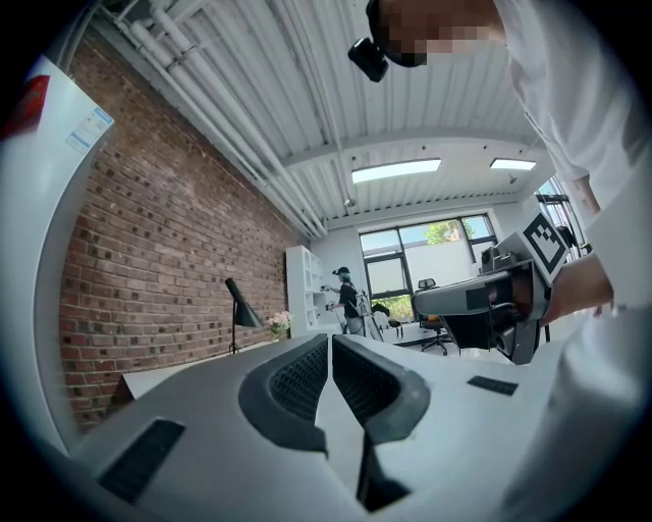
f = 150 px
> How far does the spot at pixel (397, 233) lie from the point of view of this shot? I need it in feet.
~11.4 feet
> Can you tell how far the spot at pixel (460, 224) is from the camera? I need it in feet.
~10.3 feet
> Judging by depth only, is the spot at pixel (371, 220) nearer to the viewer than the spot at pixel (424, 322)? Answer yes or no.
no
> I'd like to know the distance between the spot at pixel (387, 303) and the spot at pixel (371, 220). I need it in feet.
~6.1 feet
> How far is the spot at pixel (281, 262) from where the picture was taken? I need it in feet.
~7.1 feet
> Give the depth of the spot at pixel (401, 205) relative to the camera. I need it in feet.
~10.5 feet
